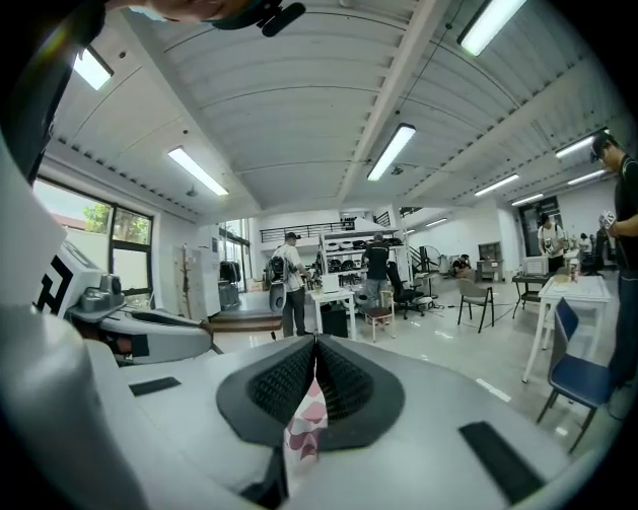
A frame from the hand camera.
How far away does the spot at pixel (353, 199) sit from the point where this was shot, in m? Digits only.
3.80

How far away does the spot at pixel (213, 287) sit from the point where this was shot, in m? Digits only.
3.38

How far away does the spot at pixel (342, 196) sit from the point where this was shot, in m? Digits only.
3.37

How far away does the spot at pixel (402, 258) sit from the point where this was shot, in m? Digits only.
3.62

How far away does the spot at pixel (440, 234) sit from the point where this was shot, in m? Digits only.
4.75

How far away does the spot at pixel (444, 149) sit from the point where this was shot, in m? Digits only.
1.91

